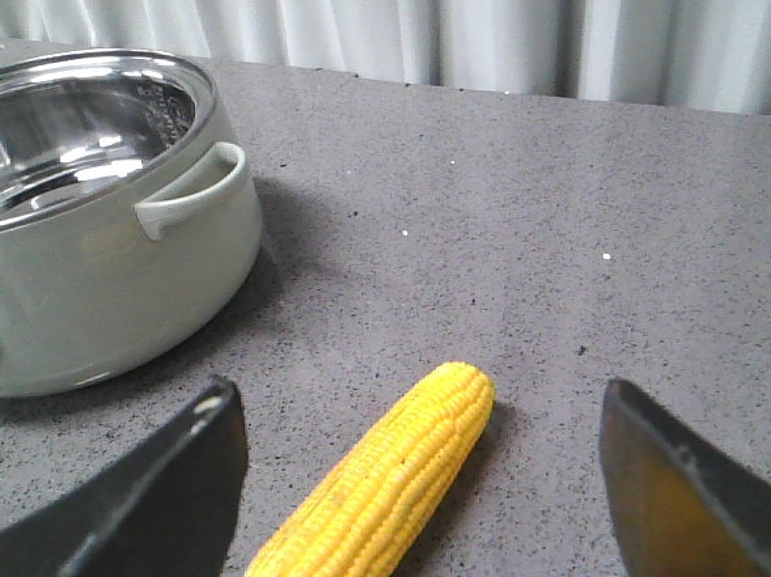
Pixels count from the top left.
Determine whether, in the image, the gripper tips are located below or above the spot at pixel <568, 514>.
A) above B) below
A) above
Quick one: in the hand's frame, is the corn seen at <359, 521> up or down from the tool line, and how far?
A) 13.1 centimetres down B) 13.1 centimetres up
A) 13.1 centimetres down
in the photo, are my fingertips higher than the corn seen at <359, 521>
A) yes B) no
A) yes
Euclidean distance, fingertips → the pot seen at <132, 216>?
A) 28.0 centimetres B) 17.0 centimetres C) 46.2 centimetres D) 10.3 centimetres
A) 28.0 centimetres
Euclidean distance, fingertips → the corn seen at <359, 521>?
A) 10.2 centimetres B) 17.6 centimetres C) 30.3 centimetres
B) 17.6 centimetres
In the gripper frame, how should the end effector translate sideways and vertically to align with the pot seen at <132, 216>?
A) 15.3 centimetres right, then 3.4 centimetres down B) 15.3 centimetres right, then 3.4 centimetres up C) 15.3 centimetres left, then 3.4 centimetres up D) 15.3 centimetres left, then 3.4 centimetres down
D) 15.3 centimetres left, then 3.4 centimetres down
